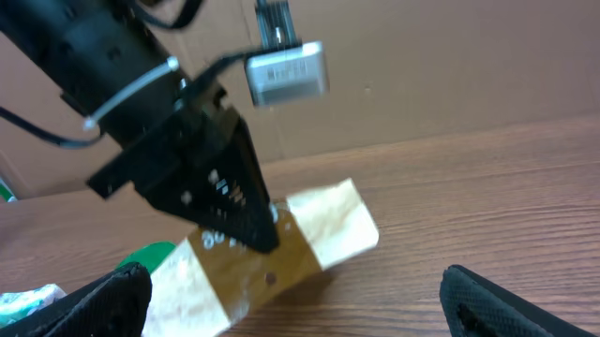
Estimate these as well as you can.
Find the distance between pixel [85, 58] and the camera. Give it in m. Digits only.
0.151
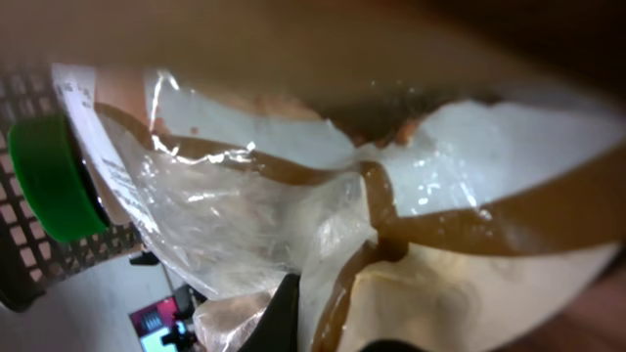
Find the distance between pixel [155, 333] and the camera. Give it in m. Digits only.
2.711
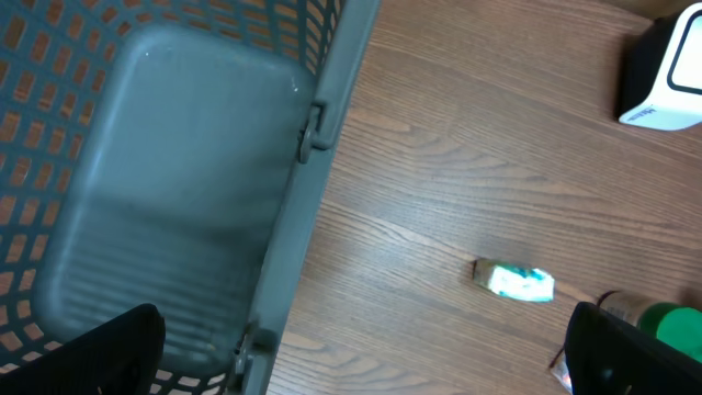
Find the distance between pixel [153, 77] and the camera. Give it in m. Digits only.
0.401
